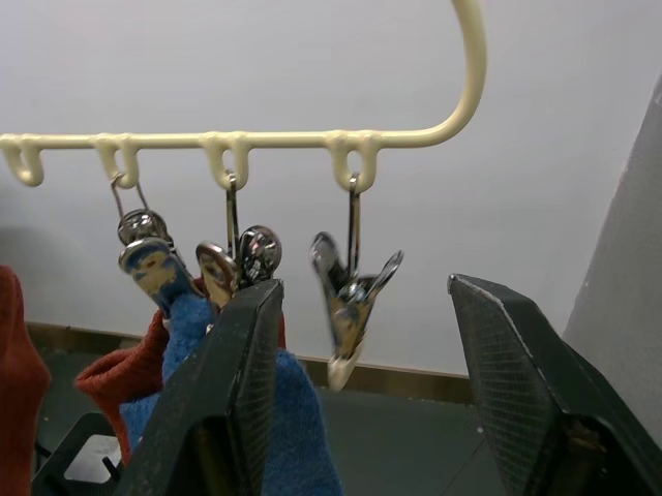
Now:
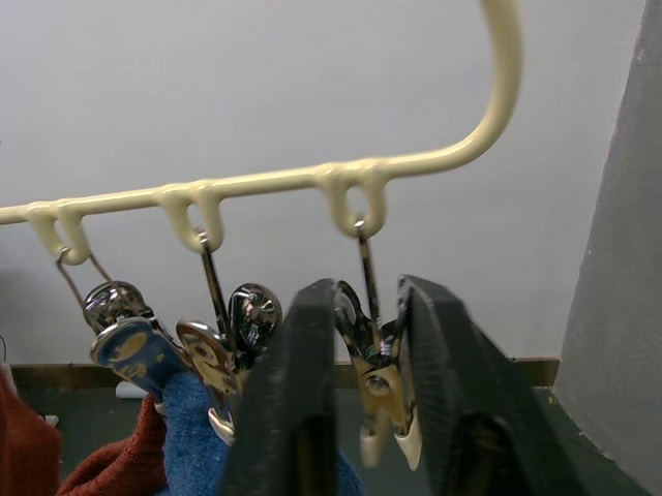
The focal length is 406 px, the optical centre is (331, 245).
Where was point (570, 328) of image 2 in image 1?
hidden
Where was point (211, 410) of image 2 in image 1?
moved
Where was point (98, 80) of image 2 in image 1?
[134, 56]
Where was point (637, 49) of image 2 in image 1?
[656, 92]
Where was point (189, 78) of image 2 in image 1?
[221, 65]
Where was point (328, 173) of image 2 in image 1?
moved
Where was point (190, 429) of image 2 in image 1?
moved
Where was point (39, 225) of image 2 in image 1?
moved
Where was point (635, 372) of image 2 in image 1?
hidden
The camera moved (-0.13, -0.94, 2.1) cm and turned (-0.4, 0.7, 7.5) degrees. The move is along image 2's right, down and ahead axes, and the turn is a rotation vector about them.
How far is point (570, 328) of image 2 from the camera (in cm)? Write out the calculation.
Same point in image 1: hidden, so can't triangulate
Depth by eye ≈ 97.4 cm
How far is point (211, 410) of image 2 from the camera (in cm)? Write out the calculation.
Same point in image 1: it moved, so can't triangulate
Depth by eye ≈ 11.8 cm
